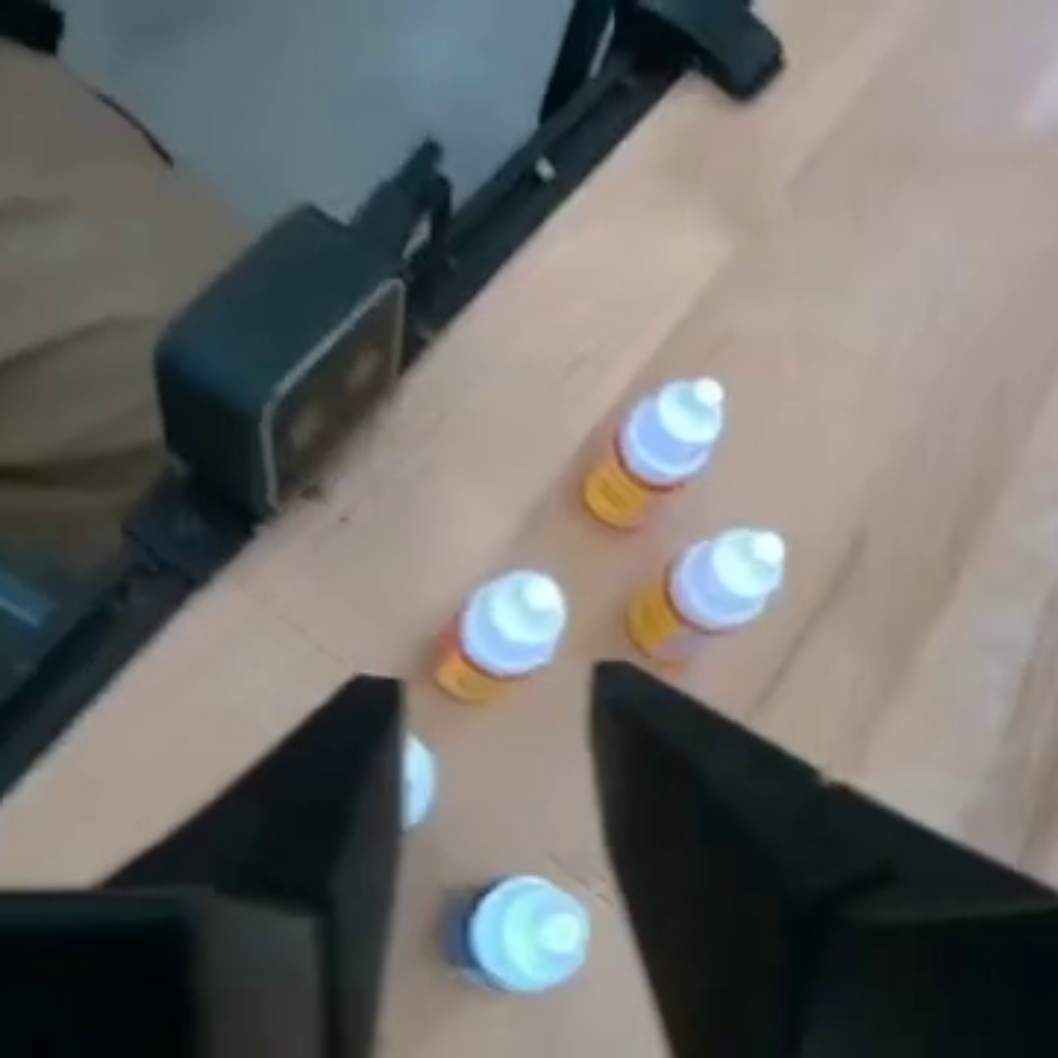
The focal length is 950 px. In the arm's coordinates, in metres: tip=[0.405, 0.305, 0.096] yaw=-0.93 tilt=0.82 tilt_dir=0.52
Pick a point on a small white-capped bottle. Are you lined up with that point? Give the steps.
Small white-capped bottle: at (674, 424)
Where the gripper would land if it went straight down: (403, 824)
Error right in the image ≈ 0.049 m
Error up in the image ≈ 0.071 m
Image right, in the arm's axes = (cos(yaw), sin(yaw)) = (cos(-0.93), sin(-0.93)) = (0.598, -0.802)
Image up, in the arm's axes = (-sin(yaw), cos(yaw)) = (0.802, 0.598)
Move = error right × image right + error up × image up = 0.049 × (0.598, -0.802) + 0.071 × (0.802, 0.598) = (0.086, 0.003) m
New position = tip + move = (0.405, 0.305) + (0.086, 0.003) = (0.491, 0.308) m
Distance to move = √(0.086² + 0.003²) = 0.086 m
Lined up (within 0.02 m)? 0.086 ≥ 0.02, so no
